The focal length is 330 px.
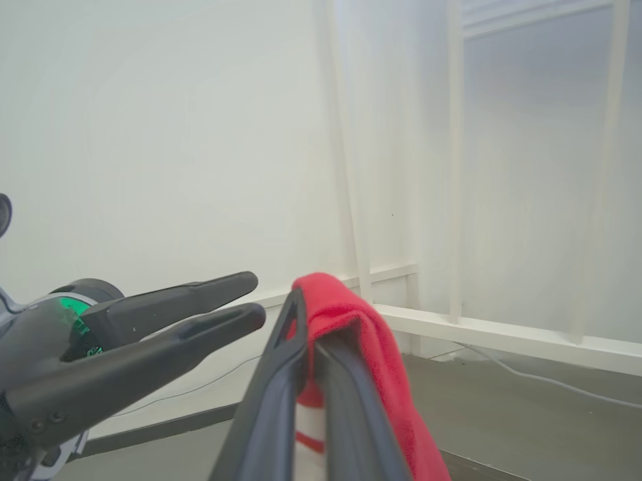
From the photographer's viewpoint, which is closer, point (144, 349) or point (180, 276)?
point (144, 349)

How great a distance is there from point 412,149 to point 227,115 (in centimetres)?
42.0

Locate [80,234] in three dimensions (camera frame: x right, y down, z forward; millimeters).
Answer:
(-495, -14, 649)

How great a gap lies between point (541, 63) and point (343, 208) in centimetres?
50.6

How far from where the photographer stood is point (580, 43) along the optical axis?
0.671m

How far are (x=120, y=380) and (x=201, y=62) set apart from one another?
661 mm

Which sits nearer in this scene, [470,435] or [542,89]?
[470,435]

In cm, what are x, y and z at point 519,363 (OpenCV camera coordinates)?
(51.0, 31.8, 83.5)

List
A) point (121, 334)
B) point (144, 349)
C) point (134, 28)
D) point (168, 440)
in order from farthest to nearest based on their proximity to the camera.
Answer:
point (168, 440), point (134, 28), point (121, 334), point (144, 349)

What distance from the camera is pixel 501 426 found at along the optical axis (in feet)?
2.122

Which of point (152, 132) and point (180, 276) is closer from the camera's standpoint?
point (152, 132)

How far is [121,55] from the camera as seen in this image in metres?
0.590

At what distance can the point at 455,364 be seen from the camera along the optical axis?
33.96 inches

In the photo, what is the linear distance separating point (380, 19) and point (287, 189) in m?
0.388

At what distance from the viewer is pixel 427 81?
75.9cm

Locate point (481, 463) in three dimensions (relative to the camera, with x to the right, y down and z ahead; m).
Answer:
(0.294, 0.410, 0.573)

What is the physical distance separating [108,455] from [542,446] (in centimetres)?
101.1

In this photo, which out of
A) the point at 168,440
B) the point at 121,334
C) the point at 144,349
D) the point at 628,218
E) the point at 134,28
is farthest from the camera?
the point at 168,440

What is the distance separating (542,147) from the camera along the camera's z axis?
2.481 ft

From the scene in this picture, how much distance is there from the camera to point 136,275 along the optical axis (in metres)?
0.706

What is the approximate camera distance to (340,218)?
0.789 meters

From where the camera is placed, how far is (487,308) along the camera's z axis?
922 mm

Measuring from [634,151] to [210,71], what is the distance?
85.3cm
